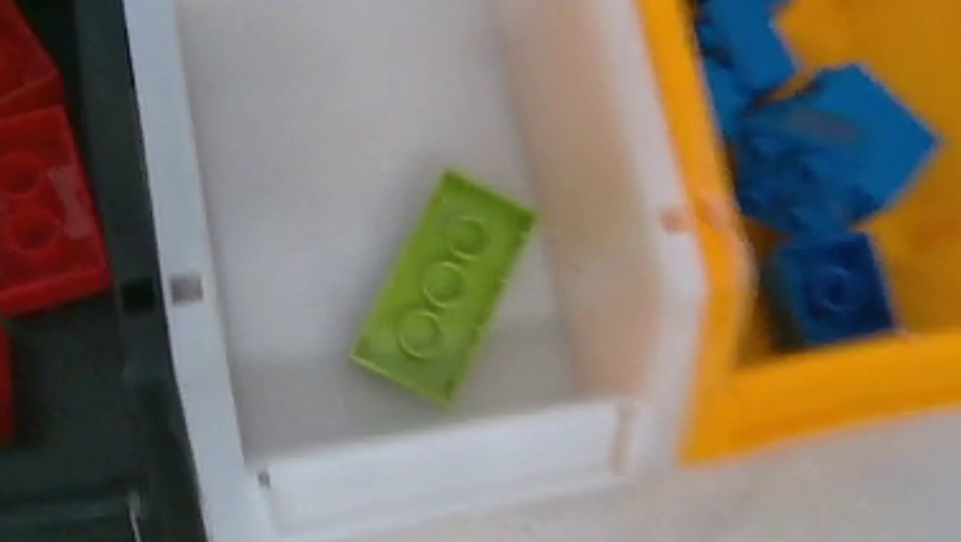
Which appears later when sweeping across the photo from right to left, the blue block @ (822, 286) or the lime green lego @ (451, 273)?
the lime green lego
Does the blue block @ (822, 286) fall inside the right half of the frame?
yes
